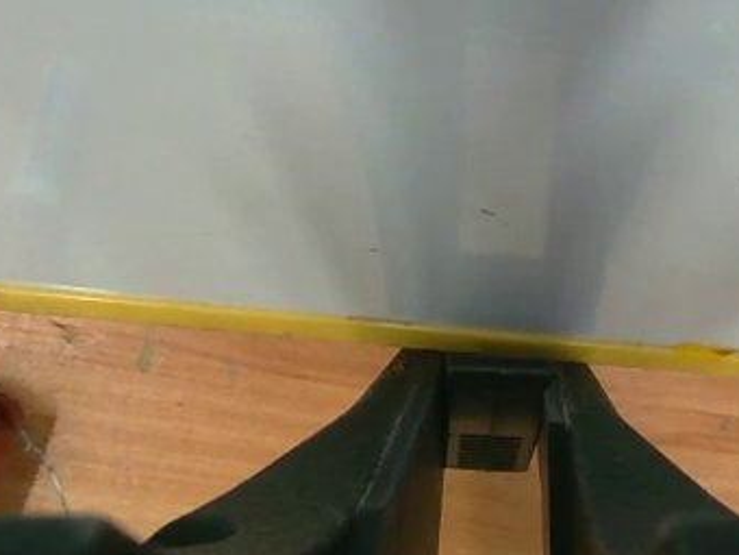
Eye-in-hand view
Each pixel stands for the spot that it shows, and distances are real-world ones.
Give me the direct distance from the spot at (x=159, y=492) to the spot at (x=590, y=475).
about 9.0 cm

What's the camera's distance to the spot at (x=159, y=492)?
about 15.9 cm

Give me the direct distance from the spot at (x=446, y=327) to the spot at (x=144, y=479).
about 5.4 cm

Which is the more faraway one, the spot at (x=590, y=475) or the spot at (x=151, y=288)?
the spot at (x=151, y=288)

